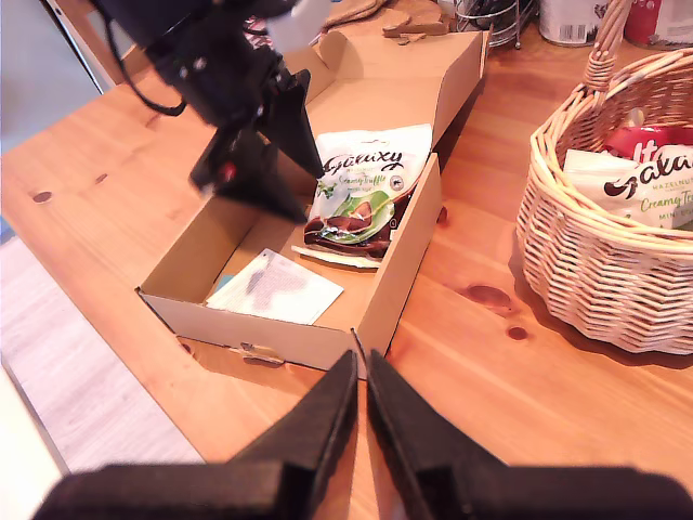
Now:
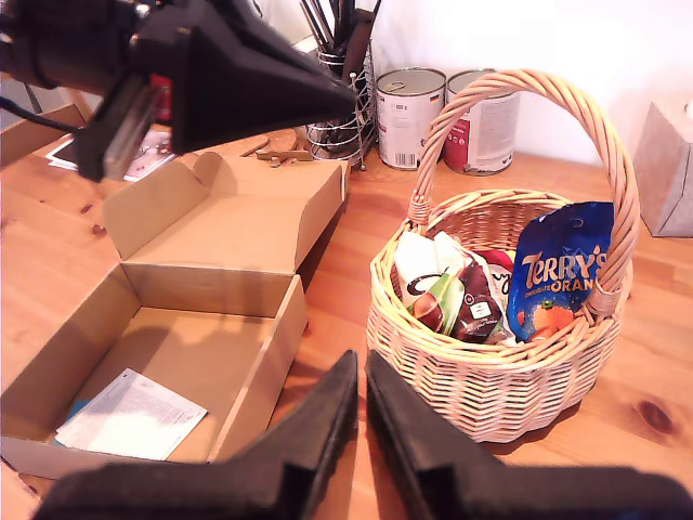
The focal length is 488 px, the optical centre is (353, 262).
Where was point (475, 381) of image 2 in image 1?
[661, 275]
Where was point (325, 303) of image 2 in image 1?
[463, 193]
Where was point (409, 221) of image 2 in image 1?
[583, 87]
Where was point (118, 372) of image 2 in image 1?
[258, 251]
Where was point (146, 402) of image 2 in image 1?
[286, 279]
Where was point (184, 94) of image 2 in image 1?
out of view
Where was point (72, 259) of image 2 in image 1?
hidden
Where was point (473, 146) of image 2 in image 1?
[666, 10]
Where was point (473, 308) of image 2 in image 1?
[665, 188]
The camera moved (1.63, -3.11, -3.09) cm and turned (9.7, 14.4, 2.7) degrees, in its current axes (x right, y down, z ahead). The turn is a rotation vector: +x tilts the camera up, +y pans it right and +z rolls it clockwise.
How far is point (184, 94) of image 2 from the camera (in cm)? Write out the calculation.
Same point in image 1: out of view, so can't triangulate
Depth by eye: about 20.3 cm
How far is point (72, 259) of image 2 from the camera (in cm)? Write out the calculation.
Same point in image 1: hidden, so can't triangulate
Depth by eye: about 64.1 cm
